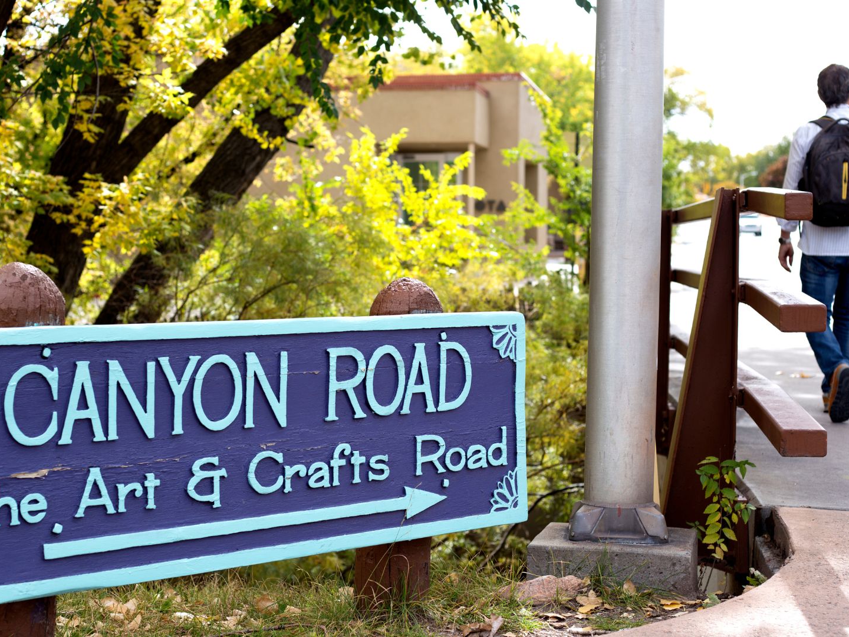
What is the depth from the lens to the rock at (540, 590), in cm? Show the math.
Opposite edges: (501, 597), (583, 579)
Actual size across the line of sight ~ 30.0 cm
Apparent size = sqrt((583 - 501)**2 + (597 - 579)**2) = 84 px
Focal length ~ 1040 px
Distance = focal length * actual size / apparent size = 1040 * 30.0 / 84 = 371.4 cm
